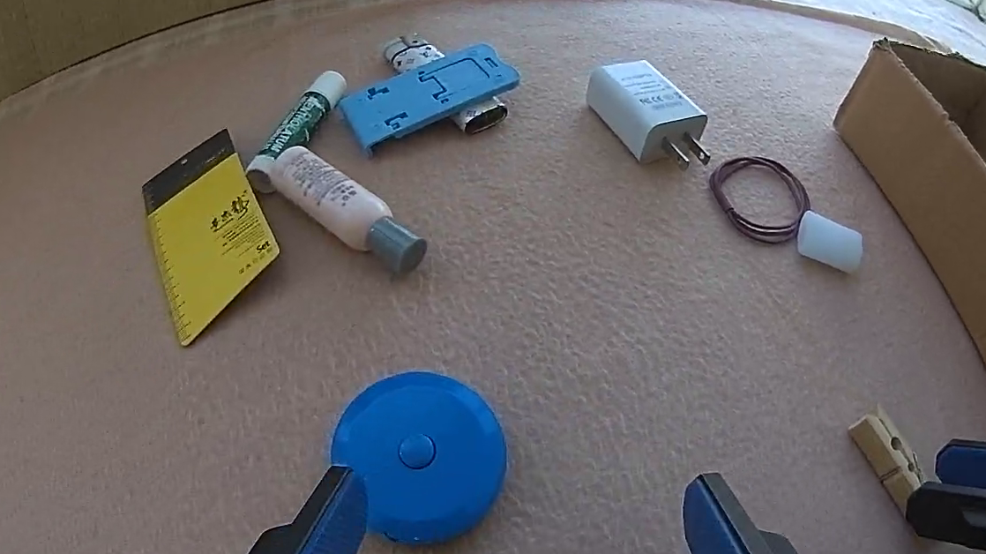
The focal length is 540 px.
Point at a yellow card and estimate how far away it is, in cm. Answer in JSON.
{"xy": [212, 235], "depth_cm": 18.3}
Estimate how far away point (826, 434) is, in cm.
17.4
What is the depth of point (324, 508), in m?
0.095
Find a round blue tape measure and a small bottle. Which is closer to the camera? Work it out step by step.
Round blue tape measure: pixel (422, 438), depth ≈ 14.7 cm
Small bottle: pixel (300, 175), depth ≈ 18.5 cm
Compare the depths: 14.7 < 18.5
Closer to the camera: round blue tape measure
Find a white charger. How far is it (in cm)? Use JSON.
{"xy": [647, 112], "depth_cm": 21.4}
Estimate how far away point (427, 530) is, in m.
0.138
